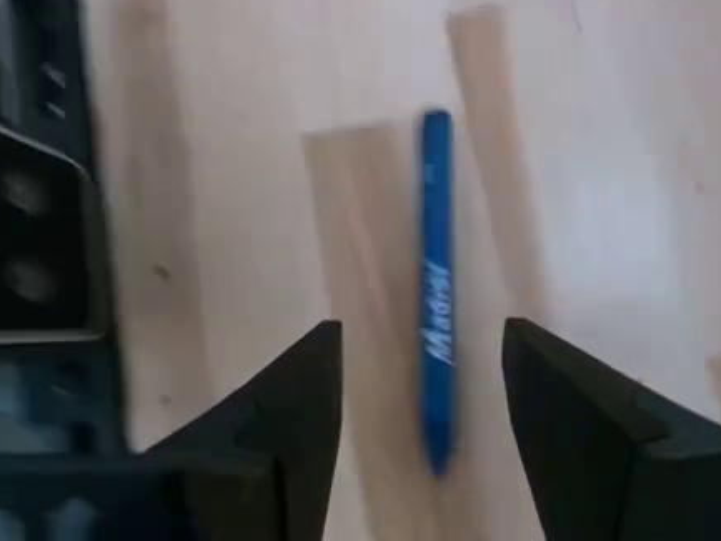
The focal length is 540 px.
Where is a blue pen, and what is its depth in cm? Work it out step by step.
Location: (433, 282)
Opposite edges: (437, 109), (437, 476)
Apparent span = 476 − 109 = 367 px
Physical span ≈ 8.5 cm
Distance from the camera = focal length × physical span ÷ apparent span = 540 × 8.5 ÷ 367 = 12.5 cm
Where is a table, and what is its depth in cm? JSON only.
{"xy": [658, 192], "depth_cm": 12.7}
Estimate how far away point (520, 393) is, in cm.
9.0
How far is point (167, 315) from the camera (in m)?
0.13
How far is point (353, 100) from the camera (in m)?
0.13
